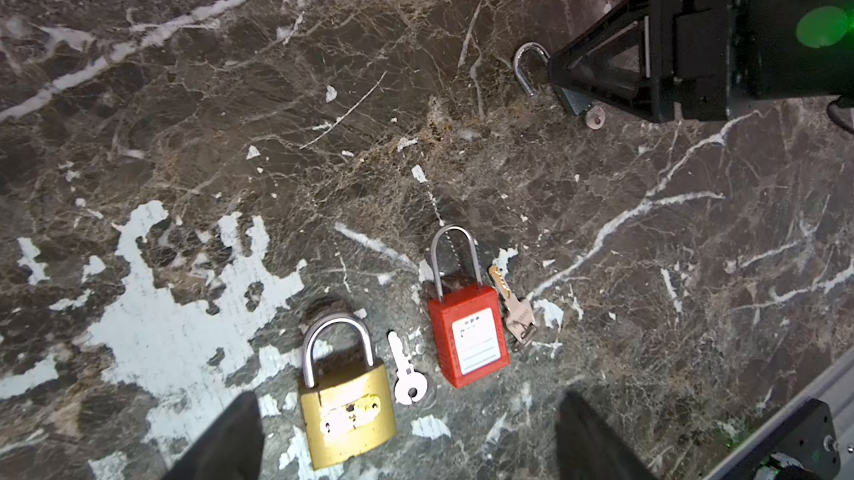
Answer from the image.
Going from the bottom of the image toward the top, which do you get to later: the silver key at (407, 377) or the small key at (593, 120)?
Answer:
the small key
If this image were mirrored top-to-bottom, would the brass padlock at (346, 411) then be to the right or left of the small key at (593, 120)?
Answer:
left
Sweeping your eyes left to right across the picture, which one do you see second, the silver key at (407, 377) or the small key at (593, 120)?
Answer:
the small key
Scanning the photo from top to bottom, which of the silver key at (407, 377) or the small key at (593, 120) would you reach first?
Answer:
the small key
